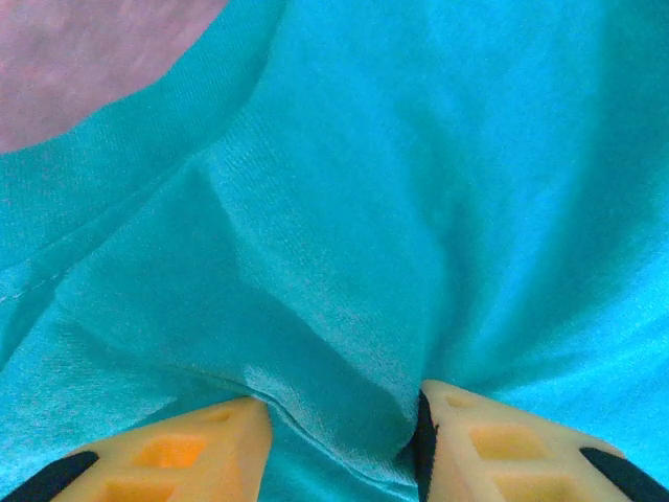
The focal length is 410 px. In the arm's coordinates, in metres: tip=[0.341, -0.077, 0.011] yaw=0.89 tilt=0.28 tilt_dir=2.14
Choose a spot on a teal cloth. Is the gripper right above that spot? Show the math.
Teal cloth: at (363, 199)
Going straight down, the gripper lands at: (334, 404)
Error right in the picture ≈ 0.007 m
Error up in the picture ≈ 0.047 m
Picture right, in the arm's axes = (cos(yaw), sin(yaw)) = (cos(0.89), sin(0.89)) = (0.629, 0.777)
Picture up, in the arm's axes = (-sin(yaw), cos(yaw)) = (-0.777, 0.629)
Move = error right × picture right + error up × picture up = 0.007 × (0.629, 0.777) + 0.047 × (-0.777, 0.629) = (-0.032, 0.035) m
Target = tip + move = (0.341, -0.077) + (-0.032, 0.035) = (0.309, -0.042) m
Length of the move = √((-0.032)² + 0.035²) = 0.047 m
Lined up (within 0.02 m)? 0.047 ≥ 0.02, so no
